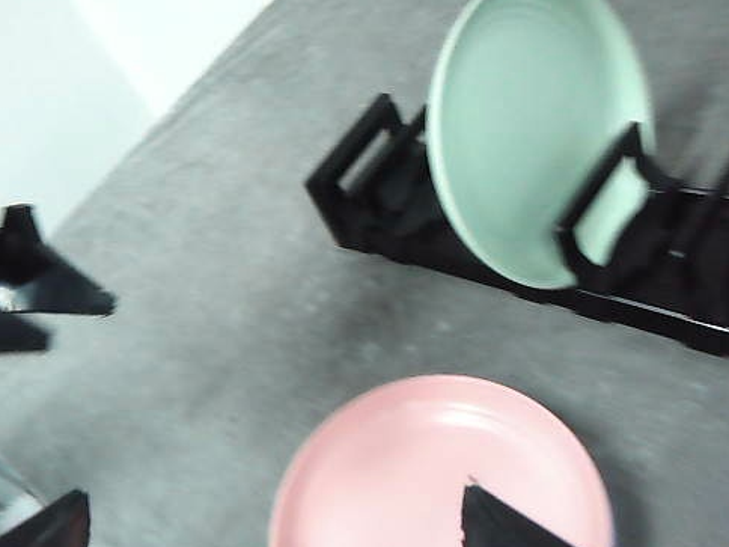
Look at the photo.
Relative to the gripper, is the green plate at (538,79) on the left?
no
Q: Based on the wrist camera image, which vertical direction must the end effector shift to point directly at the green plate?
up
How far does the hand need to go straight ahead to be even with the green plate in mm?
384 mm
